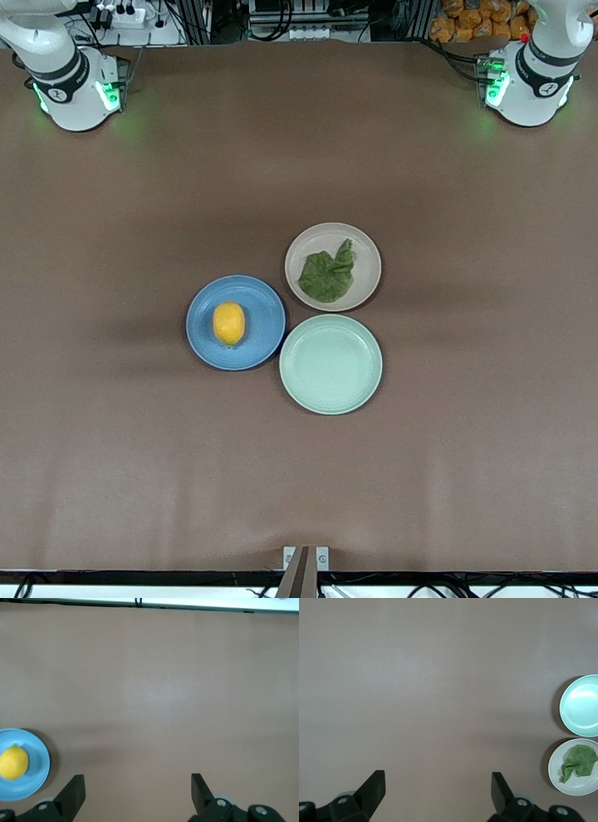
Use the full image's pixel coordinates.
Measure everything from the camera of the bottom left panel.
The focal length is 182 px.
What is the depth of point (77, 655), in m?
0.54
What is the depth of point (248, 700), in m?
0.59
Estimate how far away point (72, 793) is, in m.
0.12
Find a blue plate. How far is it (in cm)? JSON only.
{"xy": [40, 773], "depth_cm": 51.3}
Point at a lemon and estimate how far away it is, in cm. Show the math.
Location: (13, 762)
Edges: (14, 744), (14, 779)
Apparent size = 779 - 744 = 35 px
Real size ≈ 9.1 cm
Distance = focal length * real size / apparent size = 182 * 9.1 / 35 = 47.3 cm
